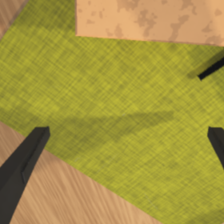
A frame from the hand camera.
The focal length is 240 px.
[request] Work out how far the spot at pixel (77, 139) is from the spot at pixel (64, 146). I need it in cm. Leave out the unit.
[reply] 1.3
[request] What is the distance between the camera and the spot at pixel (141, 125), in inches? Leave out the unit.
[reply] 7.3
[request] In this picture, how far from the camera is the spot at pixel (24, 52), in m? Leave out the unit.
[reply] 0.160
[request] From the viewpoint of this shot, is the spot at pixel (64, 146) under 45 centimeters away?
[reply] Yep.
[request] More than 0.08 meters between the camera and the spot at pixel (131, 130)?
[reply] Yep.
